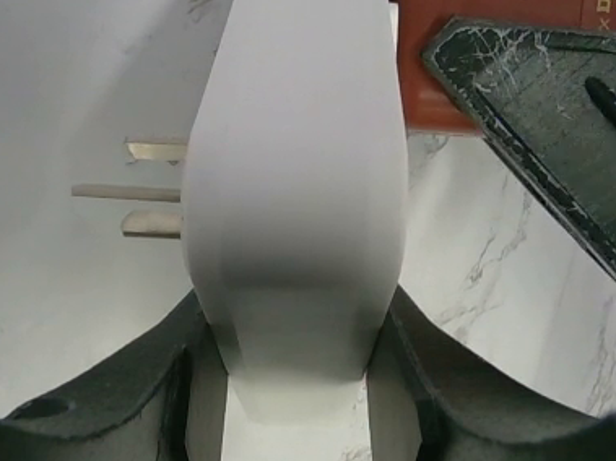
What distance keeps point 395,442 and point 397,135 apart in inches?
1.89

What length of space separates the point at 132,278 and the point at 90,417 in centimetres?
10.9

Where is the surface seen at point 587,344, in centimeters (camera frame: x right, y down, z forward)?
(16.1, 6.6, 36.8)

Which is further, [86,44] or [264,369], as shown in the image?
[86,44]

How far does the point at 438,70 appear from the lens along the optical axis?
0.464ft

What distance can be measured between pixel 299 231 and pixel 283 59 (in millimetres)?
33

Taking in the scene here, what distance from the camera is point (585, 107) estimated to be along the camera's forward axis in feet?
0.464

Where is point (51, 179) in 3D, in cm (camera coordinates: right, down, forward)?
(-6.4, -1.3, 15.7)

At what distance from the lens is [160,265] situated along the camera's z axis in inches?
7.12

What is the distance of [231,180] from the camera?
86mm

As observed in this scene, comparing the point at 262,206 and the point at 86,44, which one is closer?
the point at 262,206

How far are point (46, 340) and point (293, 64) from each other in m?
0.104

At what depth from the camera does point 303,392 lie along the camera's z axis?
5.44 inches

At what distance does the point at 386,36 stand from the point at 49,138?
0.090m

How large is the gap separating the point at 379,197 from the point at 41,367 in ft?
0.384

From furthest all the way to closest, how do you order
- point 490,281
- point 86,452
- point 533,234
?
1. point 533,234
2. point 490,281
3. point 86,452

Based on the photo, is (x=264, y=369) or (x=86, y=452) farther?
(x=264, y=369)

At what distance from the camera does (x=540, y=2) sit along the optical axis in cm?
14.6

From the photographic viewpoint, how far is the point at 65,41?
154mm

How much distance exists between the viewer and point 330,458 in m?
0.239

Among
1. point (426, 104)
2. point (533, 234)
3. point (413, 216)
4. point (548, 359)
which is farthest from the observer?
point (548, 359)

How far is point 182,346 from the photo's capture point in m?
0.098

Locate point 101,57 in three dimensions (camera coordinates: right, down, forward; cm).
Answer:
(-5.3, -4.4, 16.1)
